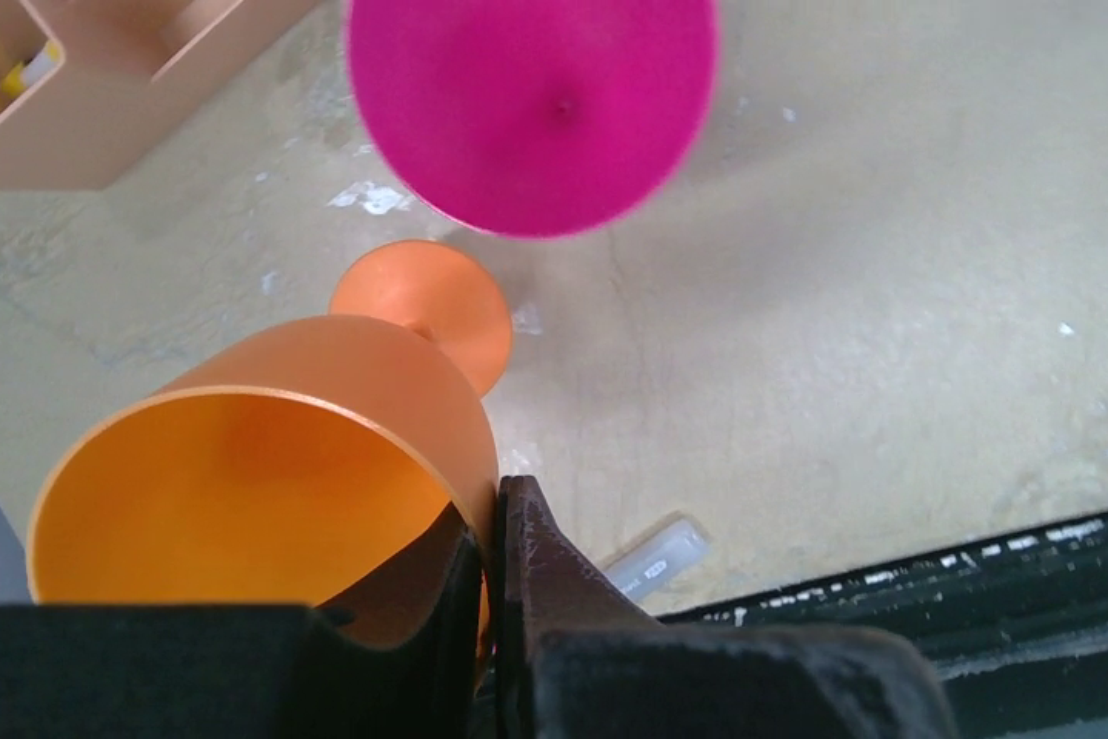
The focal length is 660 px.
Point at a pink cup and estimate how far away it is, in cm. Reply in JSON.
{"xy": [491, 137], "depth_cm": 16.9}
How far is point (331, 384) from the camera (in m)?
0.107
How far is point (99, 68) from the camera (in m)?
0.245
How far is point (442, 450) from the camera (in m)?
0.112
